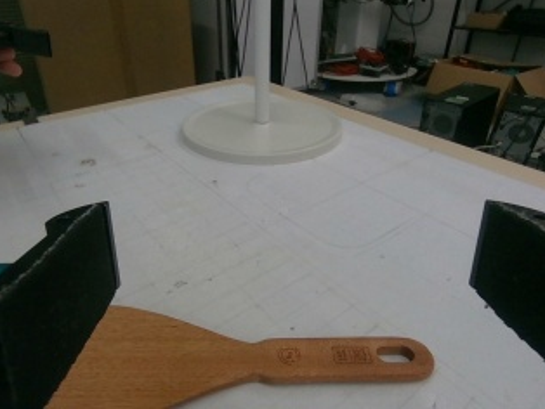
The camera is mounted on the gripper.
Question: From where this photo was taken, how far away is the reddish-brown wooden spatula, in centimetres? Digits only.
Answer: 20.2

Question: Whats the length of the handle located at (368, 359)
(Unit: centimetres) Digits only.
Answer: 9.1

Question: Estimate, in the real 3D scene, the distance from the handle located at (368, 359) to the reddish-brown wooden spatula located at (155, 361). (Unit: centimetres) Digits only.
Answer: 11.3

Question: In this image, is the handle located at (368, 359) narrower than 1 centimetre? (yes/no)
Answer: no

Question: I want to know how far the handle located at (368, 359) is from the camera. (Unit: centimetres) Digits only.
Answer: 19.5

